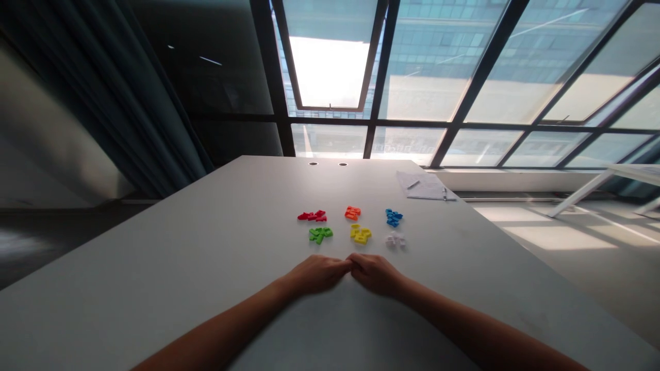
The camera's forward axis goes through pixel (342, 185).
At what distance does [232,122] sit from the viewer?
142.7 centimetres

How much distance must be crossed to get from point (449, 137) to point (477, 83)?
550mm

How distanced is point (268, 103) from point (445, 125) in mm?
1669

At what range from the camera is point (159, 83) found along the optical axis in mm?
1090

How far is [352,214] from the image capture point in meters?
0.567

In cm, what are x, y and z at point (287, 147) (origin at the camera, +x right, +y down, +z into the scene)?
(-55.0, -50.5, 160.6)

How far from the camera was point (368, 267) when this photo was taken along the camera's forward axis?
1.114 feet

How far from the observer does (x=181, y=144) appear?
1.331 metres

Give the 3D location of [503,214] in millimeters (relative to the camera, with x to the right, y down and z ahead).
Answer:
(1629, 397, 1635)

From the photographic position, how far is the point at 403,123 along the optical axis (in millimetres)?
1593

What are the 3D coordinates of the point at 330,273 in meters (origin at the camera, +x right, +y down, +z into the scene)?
(-0.027, 0.251, 0.343)

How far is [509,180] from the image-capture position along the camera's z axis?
74.83 inches

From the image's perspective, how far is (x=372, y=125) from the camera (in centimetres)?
150.6

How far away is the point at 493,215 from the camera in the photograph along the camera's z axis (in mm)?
1605
